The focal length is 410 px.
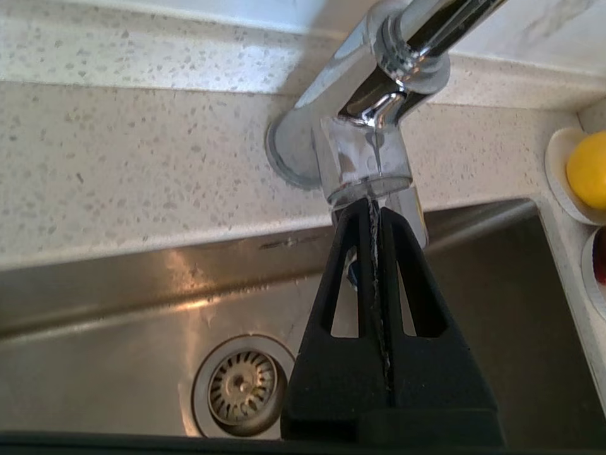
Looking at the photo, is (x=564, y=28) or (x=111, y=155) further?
(x=564, y=28)

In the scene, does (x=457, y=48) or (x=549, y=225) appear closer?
(x=457, y=48)

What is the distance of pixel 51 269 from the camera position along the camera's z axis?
0.21m

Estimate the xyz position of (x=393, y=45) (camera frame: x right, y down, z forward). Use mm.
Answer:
(38, -77, 171)

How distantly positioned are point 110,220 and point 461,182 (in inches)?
10.41

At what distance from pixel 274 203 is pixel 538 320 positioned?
315 mm

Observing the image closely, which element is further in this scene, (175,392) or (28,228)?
(175,392)

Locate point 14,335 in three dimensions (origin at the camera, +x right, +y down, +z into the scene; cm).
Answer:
(-24.6, 9.2, 36.4)

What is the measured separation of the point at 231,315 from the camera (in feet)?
1.46

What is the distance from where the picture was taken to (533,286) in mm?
400

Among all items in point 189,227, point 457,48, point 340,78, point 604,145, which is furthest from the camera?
point 604,145

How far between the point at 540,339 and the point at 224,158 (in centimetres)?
36.1

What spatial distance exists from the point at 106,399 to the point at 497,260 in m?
0.41

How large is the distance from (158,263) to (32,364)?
20.0 cm

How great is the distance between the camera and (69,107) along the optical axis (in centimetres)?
22.0

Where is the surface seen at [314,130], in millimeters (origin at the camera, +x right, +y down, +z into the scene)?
(6, -52, 221)

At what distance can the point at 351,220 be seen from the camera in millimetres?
124

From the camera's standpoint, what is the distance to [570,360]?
376mm

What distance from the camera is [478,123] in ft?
1.21

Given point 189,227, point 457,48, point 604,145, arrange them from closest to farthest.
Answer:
1. point 189,227
2. point 457,48
3. point 604,145

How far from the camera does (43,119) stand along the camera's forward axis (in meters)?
0.21

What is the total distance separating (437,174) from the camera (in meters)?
0.33

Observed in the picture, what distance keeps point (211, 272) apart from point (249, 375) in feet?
0.52
